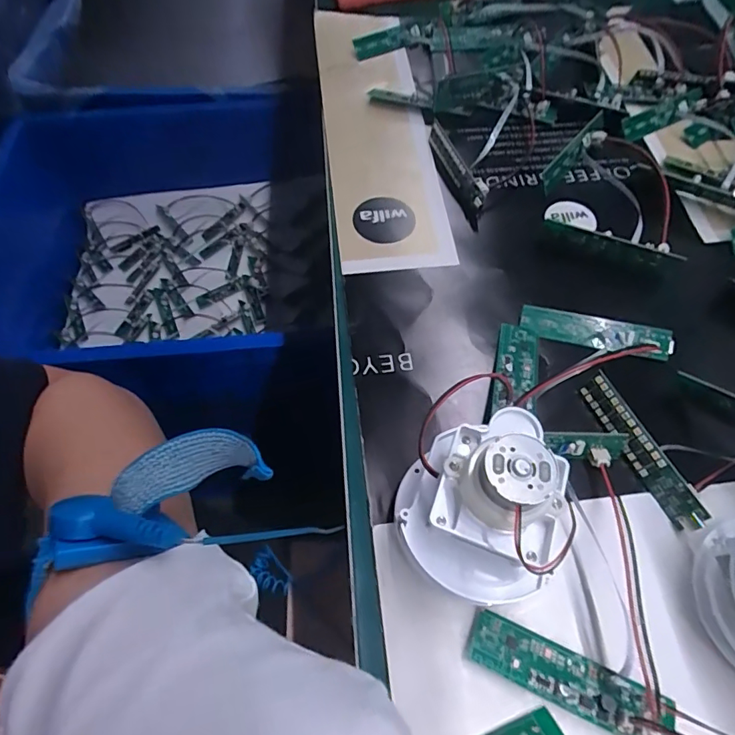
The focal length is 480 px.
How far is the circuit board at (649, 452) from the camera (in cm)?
23.9
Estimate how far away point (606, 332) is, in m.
0.27
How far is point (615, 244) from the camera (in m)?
0.30
